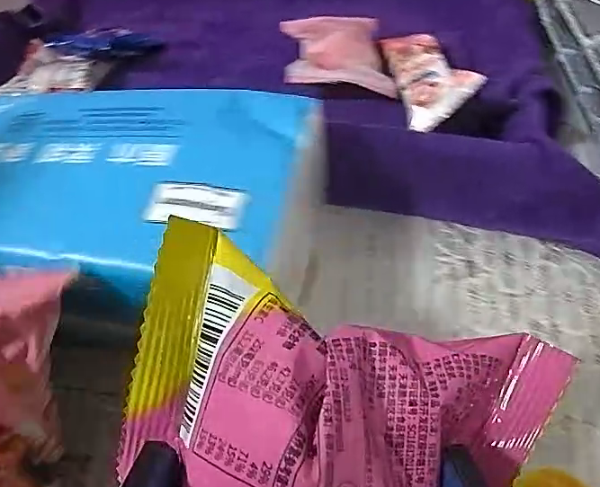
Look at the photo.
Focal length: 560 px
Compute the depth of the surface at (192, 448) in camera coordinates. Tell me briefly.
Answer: 9.7 cm.
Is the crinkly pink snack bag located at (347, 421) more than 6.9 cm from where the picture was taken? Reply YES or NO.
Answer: YES
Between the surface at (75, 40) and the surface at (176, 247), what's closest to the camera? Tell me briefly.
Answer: The surface at (176, 247) is nearer the lens.
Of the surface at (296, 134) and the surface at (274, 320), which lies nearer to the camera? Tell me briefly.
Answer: The surface at (274, 320) is closer.
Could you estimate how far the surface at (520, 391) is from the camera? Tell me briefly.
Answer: It's about 11.3 cm away.
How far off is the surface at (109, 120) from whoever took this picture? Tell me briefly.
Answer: 18.2 cm or so.
